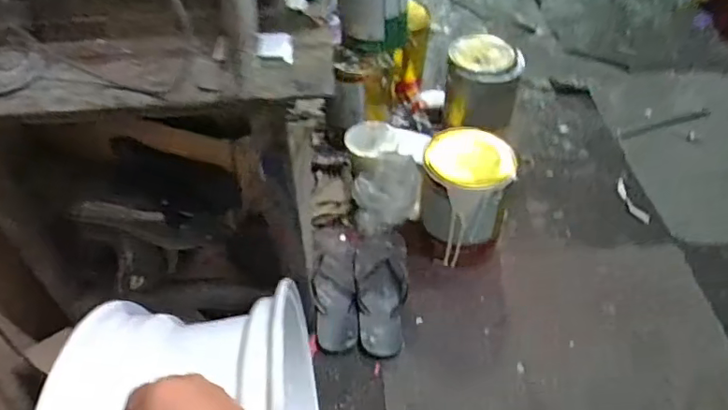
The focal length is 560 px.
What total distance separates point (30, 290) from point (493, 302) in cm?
74.7

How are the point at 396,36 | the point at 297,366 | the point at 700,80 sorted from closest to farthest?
the point at 297,366 < the point at 396,36 < the point at 700,80

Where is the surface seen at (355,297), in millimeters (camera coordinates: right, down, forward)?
(-16, 169, 1023)

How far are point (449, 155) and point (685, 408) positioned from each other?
0.588 m

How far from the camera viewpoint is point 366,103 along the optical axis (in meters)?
1.249

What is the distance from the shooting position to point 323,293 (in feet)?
3.401

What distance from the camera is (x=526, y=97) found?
4.822ft

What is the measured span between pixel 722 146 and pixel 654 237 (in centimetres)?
37.3

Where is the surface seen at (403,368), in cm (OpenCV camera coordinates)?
(6.7, 27.6, 94.1)

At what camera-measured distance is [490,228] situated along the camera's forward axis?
3.373 feet

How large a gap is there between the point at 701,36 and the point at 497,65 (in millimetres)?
899

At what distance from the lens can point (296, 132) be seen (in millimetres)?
871

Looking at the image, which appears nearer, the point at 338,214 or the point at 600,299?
the point at 600,299

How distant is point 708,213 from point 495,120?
0.538 m

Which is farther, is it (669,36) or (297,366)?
(669,36)

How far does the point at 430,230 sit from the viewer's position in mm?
1062

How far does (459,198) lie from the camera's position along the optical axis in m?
0.953

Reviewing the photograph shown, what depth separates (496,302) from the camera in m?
1.008

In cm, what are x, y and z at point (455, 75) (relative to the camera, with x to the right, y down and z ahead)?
(19.7, -28.0, 120.3)

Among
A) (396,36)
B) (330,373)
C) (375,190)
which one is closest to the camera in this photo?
(330,373)

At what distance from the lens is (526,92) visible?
1.485 metres

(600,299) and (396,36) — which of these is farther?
(396,36)

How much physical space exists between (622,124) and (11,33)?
1314mm
